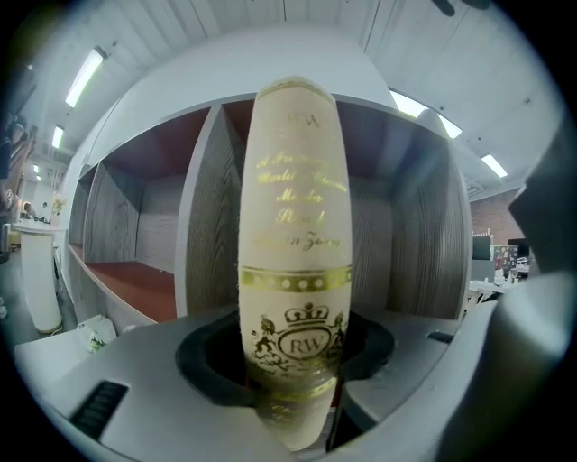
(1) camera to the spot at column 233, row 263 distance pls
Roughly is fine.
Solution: 165 mm.
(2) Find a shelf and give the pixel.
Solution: column 212, row 225
